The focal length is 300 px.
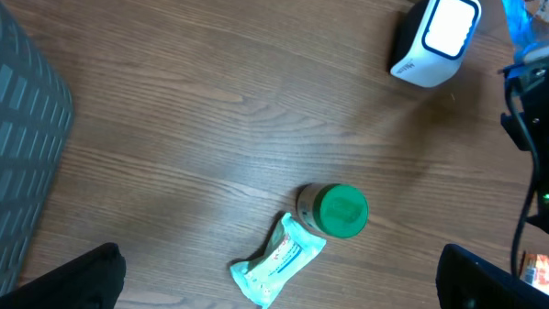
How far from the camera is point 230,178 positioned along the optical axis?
16.38 inches

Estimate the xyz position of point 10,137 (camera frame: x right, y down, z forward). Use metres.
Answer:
(-0.214, -0.014, 0.235)

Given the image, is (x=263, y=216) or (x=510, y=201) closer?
(x=263, y=216)

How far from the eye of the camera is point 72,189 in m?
0.36

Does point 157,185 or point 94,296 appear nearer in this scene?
point 94,296

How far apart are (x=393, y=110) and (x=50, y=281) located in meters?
0.50

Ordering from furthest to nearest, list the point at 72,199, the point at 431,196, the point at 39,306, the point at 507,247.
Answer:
the point at 507,247 → the point at 431,196 → the point at 72,199 → the point at 39,306

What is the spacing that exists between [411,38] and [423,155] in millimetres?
190

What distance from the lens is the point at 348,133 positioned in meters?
0.47

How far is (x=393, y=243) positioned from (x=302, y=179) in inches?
7.20

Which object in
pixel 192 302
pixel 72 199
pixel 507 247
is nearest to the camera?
pixel 72 199

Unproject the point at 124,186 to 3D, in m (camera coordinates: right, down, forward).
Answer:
(-0.194, 0.042, 0.380)

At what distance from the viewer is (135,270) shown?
0.38 metres

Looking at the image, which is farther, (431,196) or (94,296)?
(431,196)

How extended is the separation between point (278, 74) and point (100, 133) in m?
0.26

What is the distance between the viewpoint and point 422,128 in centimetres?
50.5

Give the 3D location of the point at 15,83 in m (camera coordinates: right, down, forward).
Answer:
(-0.199, -0.054, 0.224)

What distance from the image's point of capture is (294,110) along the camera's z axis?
44.9cm

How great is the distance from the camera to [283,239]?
394mm

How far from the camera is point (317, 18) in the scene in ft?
1.54

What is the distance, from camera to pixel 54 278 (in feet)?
0.23

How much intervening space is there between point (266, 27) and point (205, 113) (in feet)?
0.53

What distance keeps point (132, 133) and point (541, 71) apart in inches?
17.84
